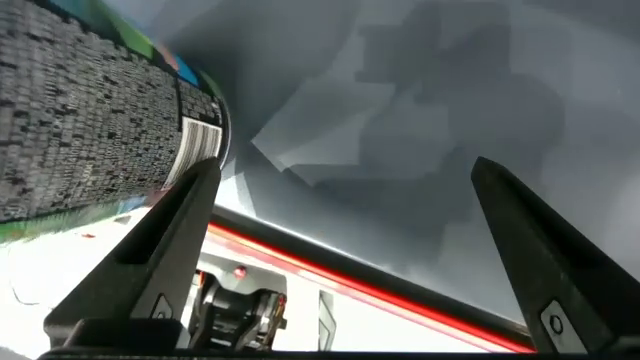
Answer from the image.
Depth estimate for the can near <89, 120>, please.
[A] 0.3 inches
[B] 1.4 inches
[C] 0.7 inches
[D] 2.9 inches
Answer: D
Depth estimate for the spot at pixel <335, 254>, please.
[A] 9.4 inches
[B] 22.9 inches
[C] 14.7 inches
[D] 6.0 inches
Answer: D
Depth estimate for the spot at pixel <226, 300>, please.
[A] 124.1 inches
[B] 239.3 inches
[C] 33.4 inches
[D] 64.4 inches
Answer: C
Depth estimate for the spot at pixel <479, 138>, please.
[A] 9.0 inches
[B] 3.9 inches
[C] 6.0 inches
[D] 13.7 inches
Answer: C
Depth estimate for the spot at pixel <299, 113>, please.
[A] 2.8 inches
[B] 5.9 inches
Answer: B
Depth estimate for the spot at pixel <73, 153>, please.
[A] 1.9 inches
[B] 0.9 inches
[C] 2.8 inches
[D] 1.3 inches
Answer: C
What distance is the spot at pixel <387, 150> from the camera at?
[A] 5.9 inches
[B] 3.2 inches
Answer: A
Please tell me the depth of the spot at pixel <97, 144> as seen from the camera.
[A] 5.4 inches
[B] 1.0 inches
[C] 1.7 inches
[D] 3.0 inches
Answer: D
